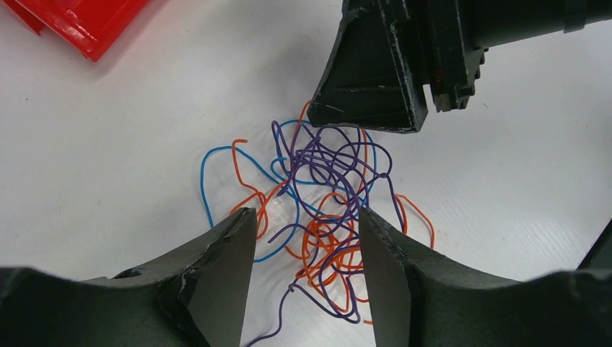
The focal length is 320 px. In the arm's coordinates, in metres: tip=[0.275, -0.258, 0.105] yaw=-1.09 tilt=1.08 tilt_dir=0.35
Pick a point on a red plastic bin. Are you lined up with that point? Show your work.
Red plastic bin: at (90, 22)
Going straight down, the gripper lands at: (276, 224)
Gap right in the picture ~ -0.121 m
Gap up in the picture ~ 0.120 m
Picture right, in the arm's axes = (cos(yaw), sin(yaw)) = (cos(-1.09), sin(-1.09)) = (0.462, -0.887)
Picture up, in the arm's axes = (-sin(yaw), cos(yaw)) = (0.887, 0.462)
Move = gap right * picture right + gap up * picture up = -0.121 * (0.462, -0.887) + 0.120 * (0.887, 0.462) = (0.051, 0.163) m
Target = tip + move = (0.275, -0.258) + (0.051, 0.163) = (0.326, -0.095) m
Distance to move = sqrt(0.051**2 + 0.163**2) = 0.171 m
Lined up (within 0.02 m)? 0.171 >= 0.02, so no
